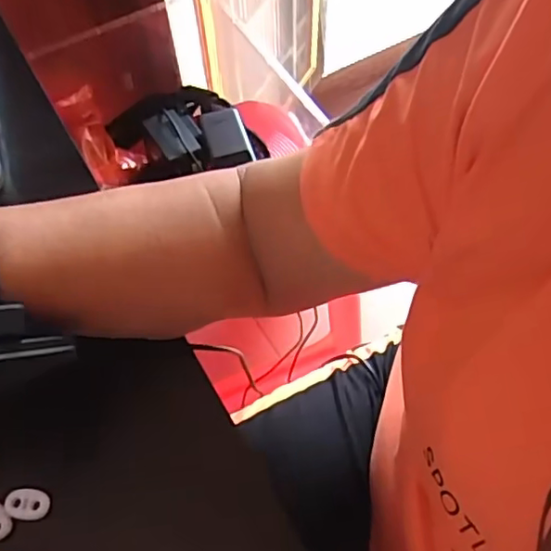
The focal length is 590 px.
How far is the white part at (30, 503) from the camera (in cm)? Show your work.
Edge pixels: (4, 504), (50, 504)
Actual size ~ 2.5 cm
Apparent size = 50 - 4 = 46 px
Depth = focal length * actual size / apparent size = 590 * 2.5 / 46 = 32.1 cm
